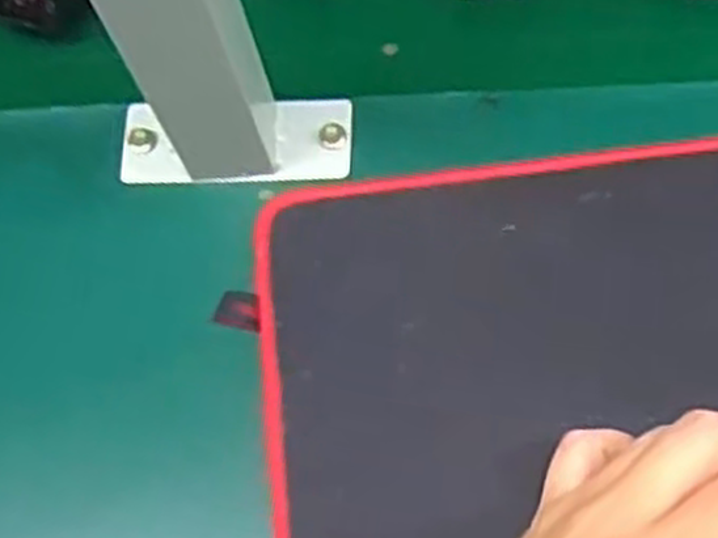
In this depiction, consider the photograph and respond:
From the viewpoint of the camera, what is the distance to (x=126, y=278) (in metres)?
0.443

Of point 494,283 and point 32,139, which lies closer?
point 494,283

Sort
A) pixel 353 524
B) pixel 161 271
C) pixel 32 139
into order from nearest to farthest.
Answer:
pixel 353 524 < pixel 161 271 < pixel 32 139

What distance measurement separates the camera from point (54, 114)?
1.643ft

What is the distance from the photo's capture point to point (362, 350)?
0.422 m

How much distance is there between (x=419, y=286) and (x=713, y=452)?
148 millimetres

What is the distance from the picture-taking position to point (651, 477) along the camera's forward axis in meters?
0.325

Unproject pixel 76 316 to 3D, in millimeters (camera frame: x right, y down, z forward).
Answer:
(-114, 20, 434)

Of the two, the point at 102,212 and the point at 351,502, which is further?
the point at 102,212

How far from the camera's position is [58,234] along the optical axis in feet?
1.493

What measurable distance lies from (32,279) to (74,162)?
64 millimetres

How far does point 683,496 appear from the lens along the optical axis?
0.316 metres

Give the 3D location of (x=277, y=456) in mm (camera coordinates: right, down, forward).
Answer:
(-32, 74, 406)

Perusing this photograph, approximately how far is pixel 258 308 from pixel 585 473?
0.494ft

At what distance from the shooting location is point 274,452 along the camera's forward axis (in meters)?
0.408

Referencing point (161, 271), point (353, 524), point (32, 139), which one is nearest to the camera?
point (353, 524)

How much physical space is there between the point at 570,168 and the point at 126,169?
192mm

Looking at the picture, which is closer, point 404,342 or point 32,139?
point 404,342

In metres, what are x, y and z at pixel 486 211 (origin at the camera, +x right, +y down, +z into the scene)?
(0.055, -0.024, 0.438)

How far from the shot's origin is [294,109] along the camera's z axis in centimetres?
46.1

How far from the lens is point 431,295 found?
43.0 centimetres

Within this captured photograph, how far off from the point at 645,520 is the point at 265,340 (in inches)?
6.88

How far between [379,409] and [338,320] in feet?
0.132
